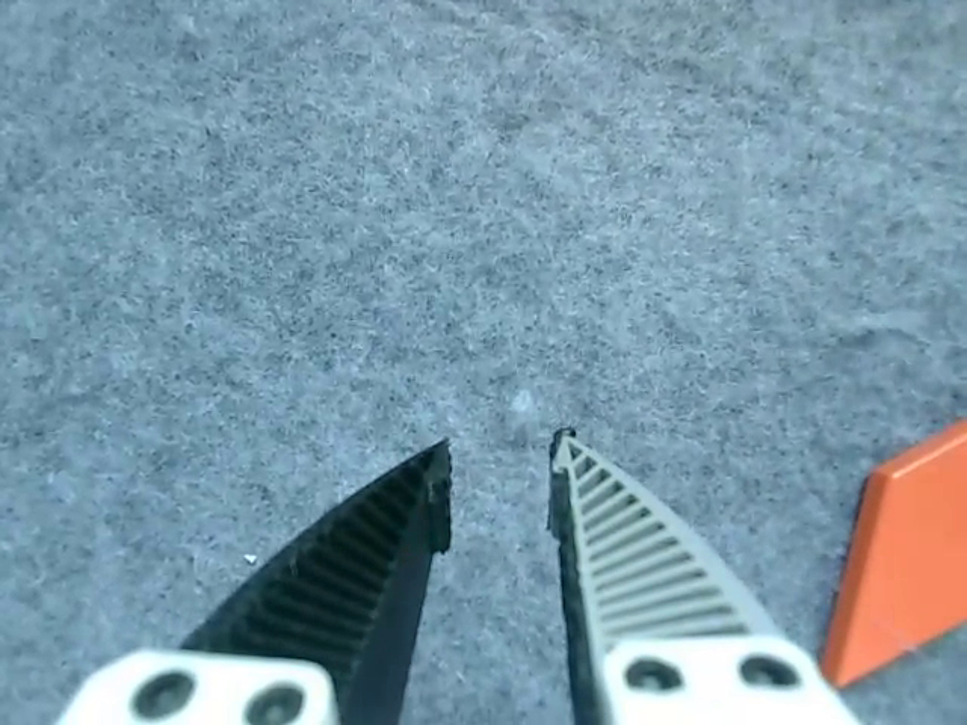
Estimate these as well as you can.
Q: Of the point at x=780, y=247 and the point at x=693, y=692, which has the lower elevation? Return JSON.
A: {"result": "point at x=780, y=247"}
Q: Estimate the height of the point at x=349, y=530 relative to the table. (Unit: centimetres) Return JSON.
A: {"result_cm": 6.0}
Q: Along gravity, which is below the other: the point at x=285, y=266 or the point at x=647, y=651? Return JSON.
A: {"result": "point at x=285, y=266"}
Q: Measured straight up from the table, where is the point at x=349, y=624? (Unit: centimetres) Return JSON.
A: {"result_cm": 7.5}
